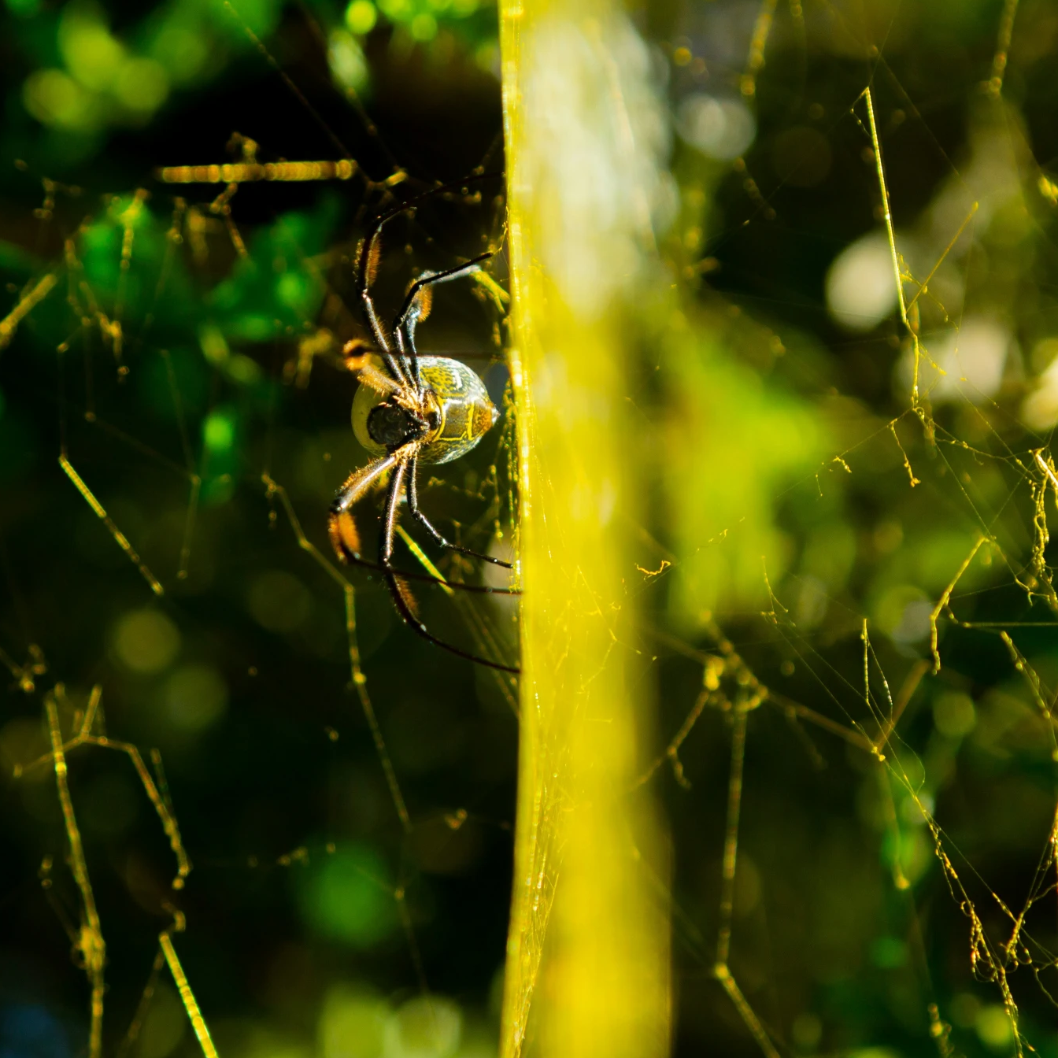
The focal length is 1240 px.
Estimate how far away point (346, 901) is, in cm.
23.6
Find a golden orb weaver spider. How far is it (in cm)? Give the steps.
Location: (409, 435)
Opposite edges: (387, 216), (424, 638)
Span in the image = √((424 − 387)² + (638 − 216)²) = 424 px
Real span ≈ 7.0 cm
Distance = focal length × real span ÷ span in the image = 1240 × 7.0 ÷ 424 = 20.5 cm
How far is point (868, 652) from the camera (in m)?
0.20
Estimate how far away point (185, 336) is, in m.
0.21
